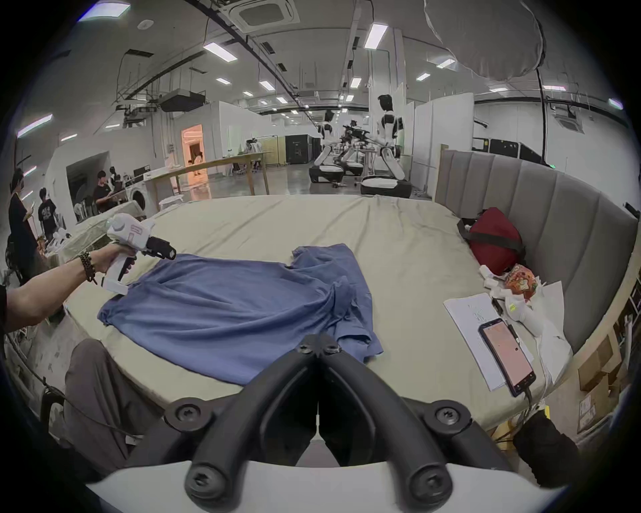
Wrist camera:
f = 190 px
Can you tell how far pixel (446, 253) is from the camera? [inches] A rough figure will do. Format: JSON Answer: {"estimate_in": 20}
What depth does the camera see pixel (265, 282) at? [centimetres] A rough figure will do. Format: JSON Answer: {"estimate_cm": 41}
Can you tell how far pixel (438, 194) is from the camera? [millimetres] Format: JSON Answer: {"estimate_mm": 976}
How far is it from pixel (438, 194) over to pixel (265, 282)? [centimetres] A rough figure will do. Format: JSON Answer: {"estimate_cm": 111}
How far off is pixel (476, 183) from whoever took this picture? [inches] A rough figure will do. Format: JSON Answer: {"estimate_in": 24}
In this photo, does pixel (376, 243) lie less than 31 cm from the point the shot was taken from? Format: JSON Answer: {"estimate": false}
